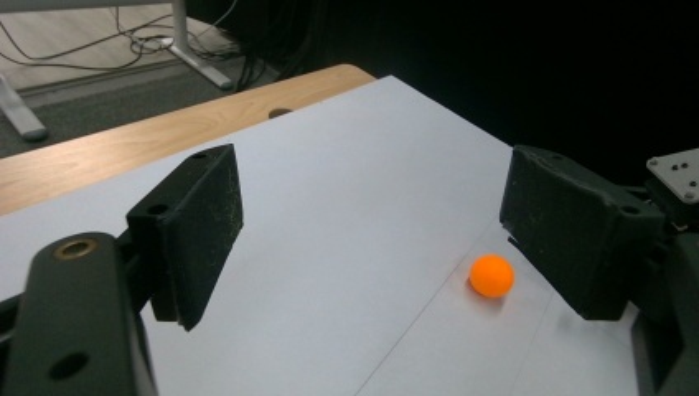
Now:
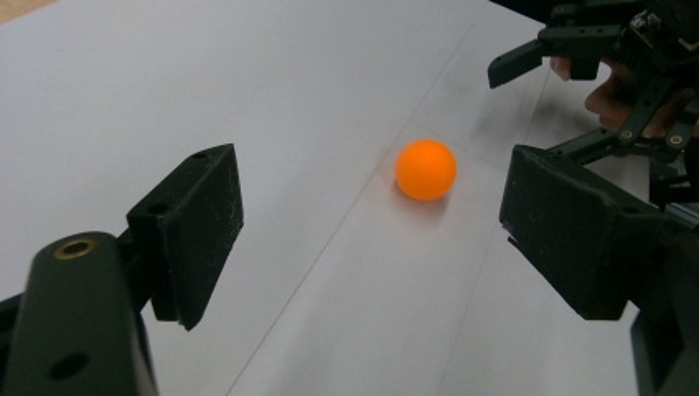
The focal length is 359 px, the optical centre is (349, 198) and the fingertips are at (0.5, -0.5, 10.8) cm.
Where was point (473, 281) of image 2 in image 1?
[522, 359]
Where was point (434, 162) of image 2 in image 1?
[498, 271]
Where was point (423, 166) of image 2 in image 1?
[490, 273]
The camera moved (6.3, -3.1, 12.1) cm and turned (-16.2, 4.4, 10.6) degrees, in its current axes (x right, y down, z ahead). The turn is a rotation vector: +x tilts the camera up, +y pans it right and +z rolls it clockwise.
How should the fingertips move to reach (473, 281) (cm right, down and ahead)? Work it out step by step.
Same point in image 1: (522, 359)
Lens distortion: small
Corrected for the turn = (522, 359) rotated by (16.2, -4.4, -10.6) degrees = (494, 218)
Parallax in y = 218 - 281 = -63 px
Pixels from centre = 218 - 198 = 20 px
Depth = (focal length · move down - pixels from centre · move ahead) / parallax = (359 · (-3.1) - 20 · 12.1) / (-63) = (-1112.9 - 242) / (-63) = -1354.9 / (-63) = 21.5 cm
Right of the camera = (x - centre x) · depth / focal length = (473 - 349) · 21.5 / 359 = 7.4 cm
Down from the camera = (y - centre y) · depth / focal length = (281 - 198) · 21.5 / 359 = 5.0 cm
Offset = (right, down, depth) - fingertips = (7.4, 5.0, 21.5) - (0.5, -0.5, 10.8) = (6.9, 5.5, 10.7) cm
Between the fingers? no
